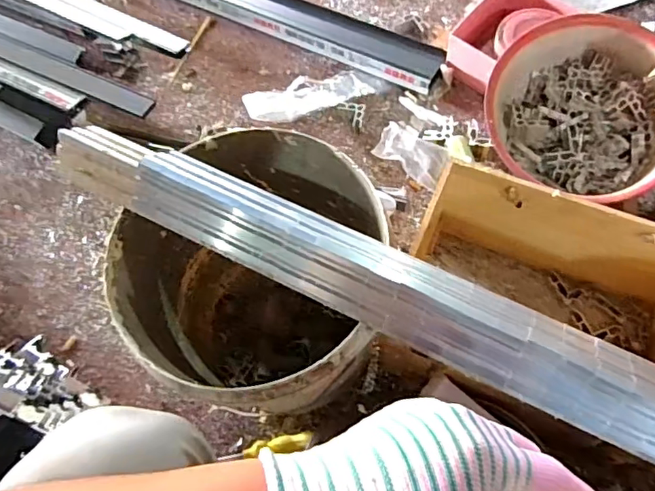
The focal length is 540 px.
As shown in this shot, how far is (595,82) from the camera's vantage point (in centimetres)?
82.6

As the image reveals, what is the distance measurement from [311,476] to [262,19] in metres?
1.077

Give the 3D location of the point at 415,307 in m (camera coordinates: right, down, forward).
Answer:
(0.074, 0.052, 0.451)

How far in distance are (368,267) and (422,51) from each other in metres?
0.734

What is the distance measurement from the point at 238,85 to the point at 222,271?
433 millimetres

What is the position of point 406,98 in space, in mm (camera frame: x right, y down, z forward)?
(152, -280, 1021)

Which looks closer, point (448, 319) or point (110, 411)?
point (110, 411)

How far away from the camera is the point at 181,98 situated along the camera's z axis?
1.078 meters

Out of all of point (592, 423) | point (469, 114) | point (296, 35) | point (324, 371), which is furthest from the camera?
point (296, 35)

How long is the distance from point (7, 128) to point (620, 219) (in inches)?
43.54

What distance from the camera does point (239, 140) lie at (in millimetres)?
633

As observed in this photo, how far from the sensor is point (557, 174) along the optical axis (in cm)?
82.4

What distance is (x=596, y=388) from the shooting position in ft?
1.334

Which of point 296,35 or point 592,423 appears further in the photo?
point 296,35

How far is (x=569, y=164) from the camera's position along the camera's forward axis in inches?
31.88

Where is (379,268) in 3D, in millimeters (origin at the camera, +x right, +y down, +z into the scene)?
(45, 19, 459)

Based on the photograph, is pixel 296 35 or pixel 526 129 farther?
pixel 296 35

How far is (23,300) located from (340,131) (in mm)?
612

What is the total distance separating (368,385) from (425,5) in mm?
802

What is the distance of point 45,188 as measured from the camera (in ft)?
3.276

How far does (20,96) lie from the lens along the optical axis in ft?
3.419

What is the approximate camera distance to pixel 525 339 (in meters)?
0.415

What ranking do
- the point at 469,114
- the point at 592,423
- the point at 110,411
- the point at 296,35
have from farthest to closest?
the point at 296,35
the point at 469,114
the point at 592,423
the point at 110,411
